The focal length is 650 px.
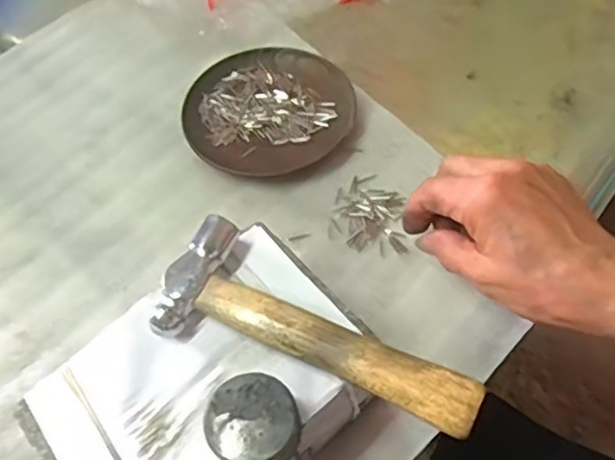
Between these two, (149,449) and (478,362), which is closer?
(149,449)

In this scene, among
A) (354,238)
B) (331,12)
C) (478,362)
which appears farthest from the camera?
(331,12)

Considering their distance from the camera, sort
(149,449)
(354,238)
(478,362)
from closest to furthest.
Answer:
(149,449), (478,362), (354,238)

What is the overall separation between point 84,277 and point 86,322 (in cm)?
3.1

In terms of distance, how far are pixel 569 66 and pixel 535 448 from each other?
0.283m

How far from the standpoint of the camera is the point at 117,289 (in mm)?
392

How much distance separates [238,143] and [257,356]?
18.3cm

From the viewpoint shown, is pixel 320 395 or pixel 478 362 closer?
pixel 320 395

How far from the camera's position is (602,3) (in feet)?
1.615

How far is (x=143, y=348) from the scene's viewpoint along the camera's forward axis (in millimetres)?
304

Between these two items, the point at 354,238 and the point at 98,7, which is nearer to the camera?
the point at 354,238

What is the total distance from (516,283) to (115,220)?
25.2cm

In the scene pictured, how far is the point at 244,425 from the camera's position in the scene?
0.860ft

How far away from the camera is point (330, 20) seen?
19.99 inches

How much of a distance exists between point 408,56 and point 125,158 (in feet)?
0.712

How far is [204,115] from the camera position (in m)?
0.452

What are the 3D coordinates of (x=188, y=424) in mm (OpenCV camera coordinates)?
(-52, 85, 285)

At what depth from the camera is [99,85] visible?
48.6 centimetres

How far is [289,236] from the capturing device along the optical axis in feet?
1.322

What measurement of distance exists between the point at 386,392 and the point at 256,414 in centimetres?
5.5

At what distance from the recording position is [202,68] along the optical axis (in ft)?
1.558

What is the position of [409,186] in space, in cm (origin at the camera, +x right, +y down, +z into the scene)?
(6.5, -2.7, 41.5)

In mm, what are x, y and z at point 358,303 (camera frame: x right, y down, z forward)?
(29, 42, 376)
